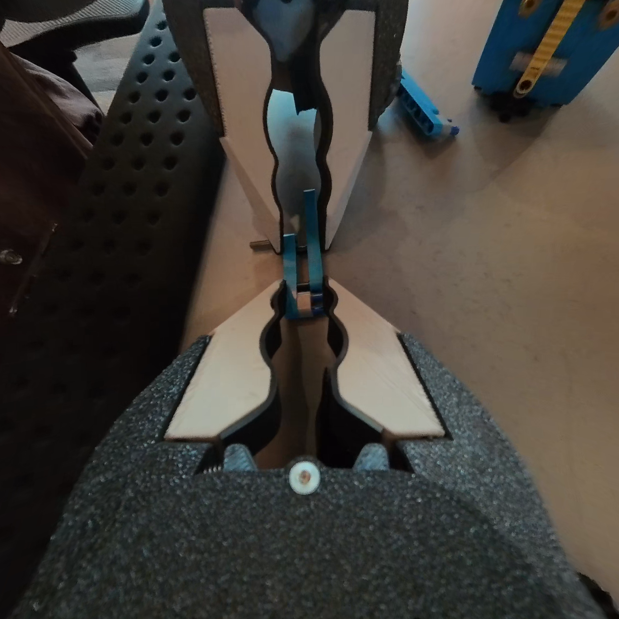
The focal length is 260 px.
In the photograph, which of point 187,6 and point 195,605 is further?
point 187,6

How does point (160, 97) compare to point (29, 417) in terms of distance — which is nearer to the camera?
point (29, 417)

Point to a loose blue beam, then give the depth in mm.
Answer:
(419, 117), 174 mm

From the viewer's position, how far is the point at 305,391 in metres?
0.144

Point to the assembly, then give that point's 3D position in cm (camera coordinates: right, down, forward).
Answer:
(289, 263), at (-1.2, -2.8, 16.1)

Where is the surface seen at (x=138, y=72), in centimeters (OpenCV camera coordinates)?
(-13.8, -19.1, 21.2)

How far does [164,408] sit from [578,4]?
23.0 cm

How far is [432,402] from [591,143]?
212mm

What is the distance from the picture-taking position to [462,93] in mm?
190

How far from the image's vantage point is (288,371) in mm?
149

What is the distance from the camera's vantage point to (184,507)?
4.7cm

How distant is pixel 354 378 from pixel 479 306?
107 mm

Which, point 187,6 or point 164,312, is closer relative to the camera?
point 187,6

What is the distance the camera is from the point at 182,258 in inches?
6.55

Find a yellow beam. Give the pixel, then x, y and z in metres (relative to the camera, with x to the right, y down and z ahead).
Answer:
[545, 48], at (0.119, -0.131, 0.134)

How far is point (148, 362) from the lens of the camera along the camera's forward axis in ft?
0.480

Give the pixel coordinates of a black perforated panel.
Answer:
(129, 164)

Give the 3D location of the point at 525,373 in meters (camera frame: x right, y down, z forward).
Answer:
(0.107, 0.032, 0.132)

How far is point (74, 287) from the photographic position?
6.28 inches

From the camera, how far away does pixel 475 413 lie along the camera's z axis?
0.223 feet

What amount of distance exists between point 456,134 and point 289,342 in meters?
0.177
